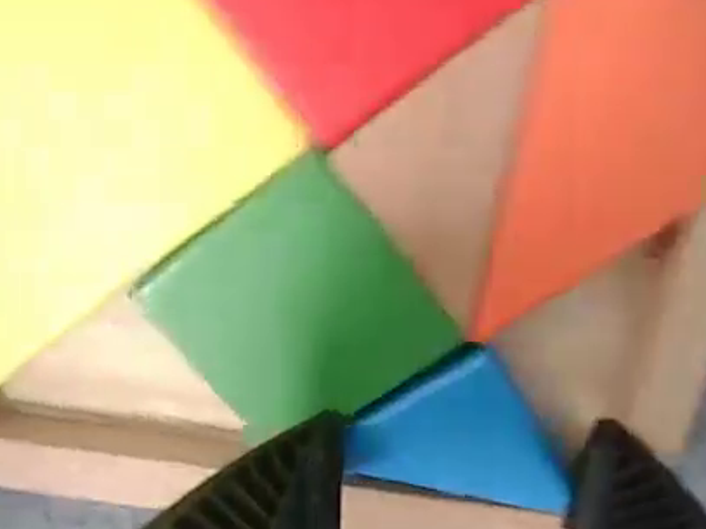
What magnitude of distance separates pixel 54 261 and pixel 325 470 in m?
0.051

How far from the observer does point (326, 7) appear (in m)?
0.106

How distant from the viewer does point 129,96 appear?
0.364 feet

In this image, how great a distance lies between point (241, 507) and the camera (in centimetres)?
10.0

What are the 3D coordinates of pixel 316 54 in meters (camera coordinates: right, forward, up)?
(-0.005, 0.108, 0.028)

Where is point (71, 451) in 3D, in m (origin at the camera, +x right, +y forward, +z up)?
(-0.045, 0.126, -0.030)

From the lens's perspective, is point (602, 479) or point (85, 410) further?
point (85, 410)

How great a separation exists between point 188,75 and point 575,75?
52 mm

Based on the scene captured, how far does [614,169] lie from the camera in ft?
0.358

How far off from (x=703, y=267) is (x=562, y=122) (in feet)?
0.099

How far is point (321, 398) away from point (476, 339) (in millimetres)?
26

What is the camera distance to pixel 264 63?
0.108 metres

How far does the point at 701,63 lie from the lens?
0.340 feet

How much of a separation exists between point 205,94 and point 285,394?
46 mm

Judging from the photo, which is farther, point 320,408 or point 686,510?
point 320,408

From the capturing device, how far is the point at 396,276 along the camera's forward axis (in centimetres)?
11.6

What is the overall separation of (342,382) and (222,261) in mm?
26

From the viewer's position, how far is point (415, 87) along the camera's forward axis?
108mm

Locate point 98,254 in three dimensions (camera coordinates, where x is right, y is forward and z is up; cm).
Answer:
(-3.8, 11.9, 0.1)

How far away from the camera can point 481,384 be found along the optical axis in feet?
0.386
